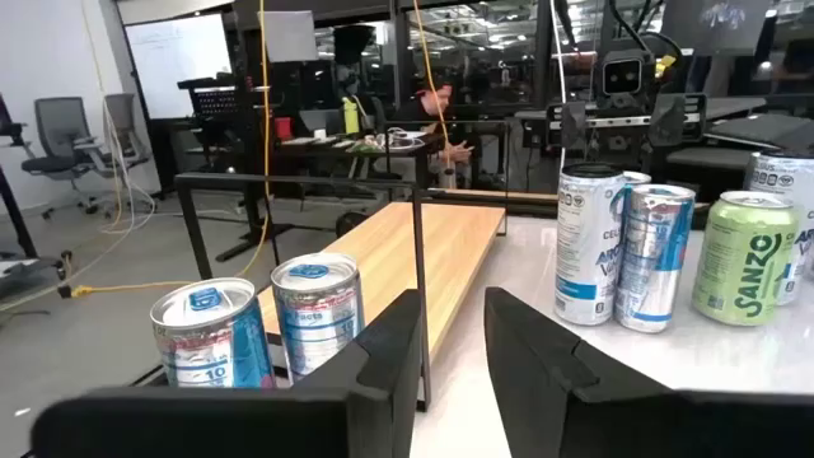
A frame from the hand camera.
> Moving forward 200 millimeters along where it's aimed, does the hand stay short of the green can at 753,222? Answer yes or no.
Yes.
> Moving forward 100 millimeters along where it's aimed, does the hand stay short of the silver can at 663,204? Answer yes or no.
Yes.
> Quick one: is the green can at 753,222 leftward of the tool tip? Answer yes or no.
No.
> In which direction and by how much should the end effector translate sideways to align with the silver can at 663,204?
Right by 208 millimeters.
